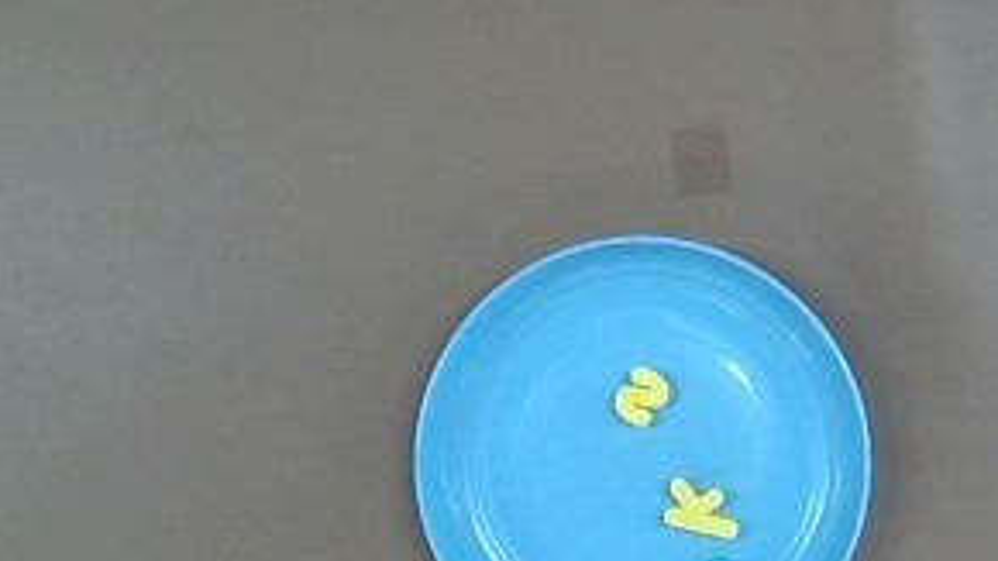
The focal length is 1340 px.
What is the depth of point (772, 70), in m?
0.588
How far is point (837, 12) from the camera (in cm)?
58.5
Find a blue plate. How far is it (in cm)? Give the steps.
Position in the image: (555, 452)
Edge pixels: (414, 464), (868, 464)
Apparent size = 868 − 414 = 454 px
Actual size ≈ 19.8 cm
Depth = focal length × actual size ÷ apparent size = 1340 × 19.8 ÷ 454 = 58.4 cm
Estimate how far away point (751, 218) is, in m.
0.592
